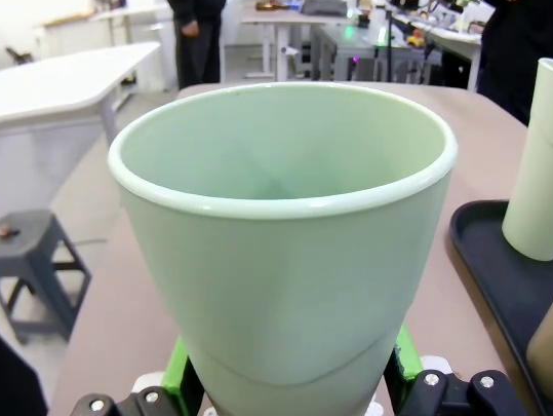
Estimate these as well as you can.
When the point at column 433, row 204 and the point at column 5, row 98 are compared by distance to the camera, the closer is the point at column 433, row 204.
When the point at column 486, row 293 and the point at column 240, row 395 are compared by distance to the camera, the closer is the point at column 240, row 395.
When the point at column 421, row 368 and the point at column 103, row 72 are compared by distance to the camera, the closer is the point at column 421, row 368.
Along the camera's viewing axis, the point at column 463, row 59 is 207.3 centimetres out.
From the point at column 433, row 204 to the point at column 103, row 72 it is 95.7 centimetres.
